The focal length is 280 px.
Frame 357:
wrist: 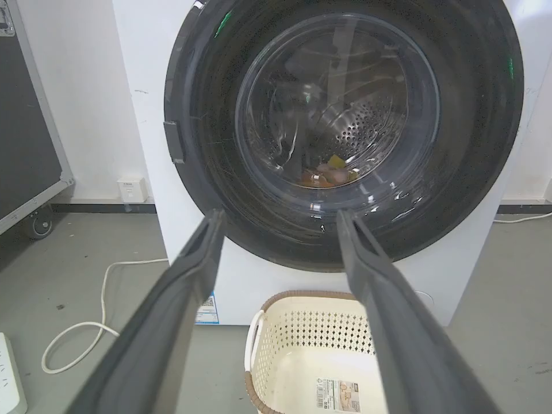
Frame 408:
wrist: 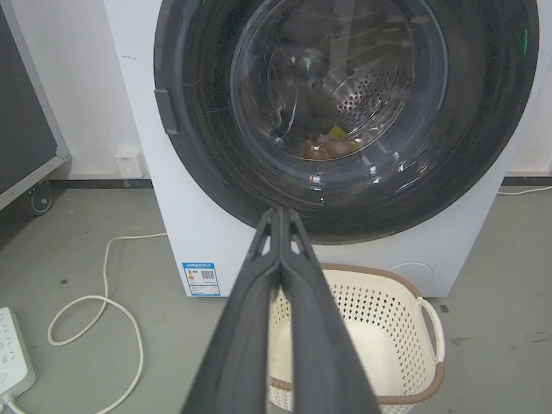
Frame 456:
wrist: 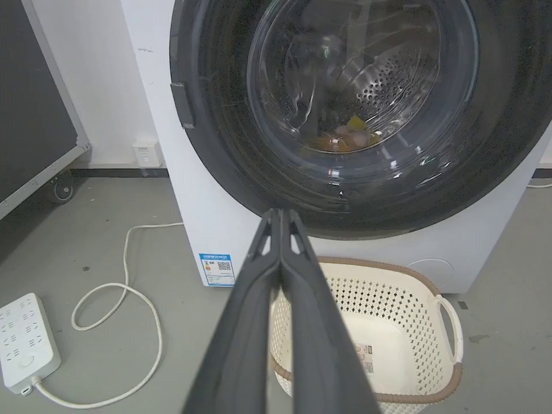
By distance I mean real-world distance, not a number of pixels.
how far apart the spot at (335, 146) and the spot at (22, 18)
Approx. 105 cm.
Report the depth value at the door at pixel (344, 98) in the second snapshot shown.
Approx. 43 cm.
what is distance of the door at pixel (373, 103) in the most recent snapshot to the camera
Approx. 42 cm.
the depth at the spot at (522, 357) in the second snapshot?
Approx. 55 cm.
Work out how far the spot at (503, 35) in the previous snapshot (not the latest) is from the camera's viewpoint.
Approx. 32 cm.
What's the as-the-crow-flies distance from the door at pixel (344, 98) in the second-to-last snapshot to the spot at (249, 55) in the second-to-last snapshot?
Approx. 16 cm.
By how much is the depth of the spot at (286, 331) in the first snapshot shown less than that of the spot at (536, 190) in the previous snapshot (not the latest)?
42 cm.
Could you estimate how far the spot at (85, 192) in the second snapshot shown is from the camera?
Approx. 118 cm.
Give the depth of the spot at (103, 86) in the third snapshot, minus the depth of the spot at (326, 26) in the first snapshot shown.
63 cm.
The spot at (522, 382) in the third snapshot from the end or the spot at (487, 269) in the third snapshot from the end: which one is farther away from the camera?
The spot at (487, 269) in the third snapshot from the end.
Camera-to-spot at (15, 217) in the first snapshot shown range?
Approx. 89 cm.
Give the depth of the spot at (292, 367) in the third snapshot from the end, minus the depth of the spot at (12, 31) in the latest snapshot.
-19 cm.
